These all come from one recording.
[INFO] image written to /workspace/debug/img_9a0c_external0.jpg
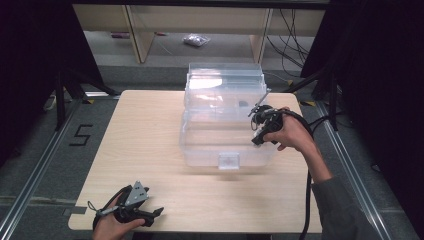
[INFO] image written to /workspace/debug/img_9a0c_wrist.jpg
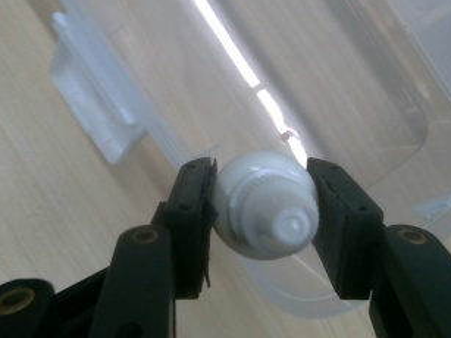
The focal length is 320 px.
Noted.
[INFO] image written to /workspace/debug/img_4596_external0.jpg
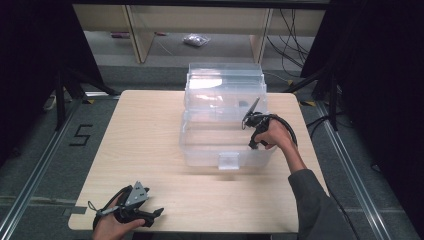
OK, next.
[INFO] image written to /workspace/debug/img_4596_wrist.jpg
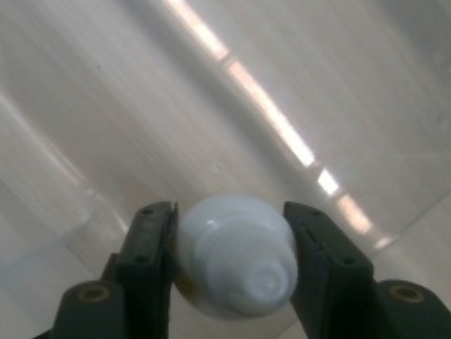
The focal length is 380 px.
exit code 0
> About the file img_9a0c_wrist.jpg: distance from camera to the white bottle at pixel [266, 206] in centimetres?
7.7 centimeters
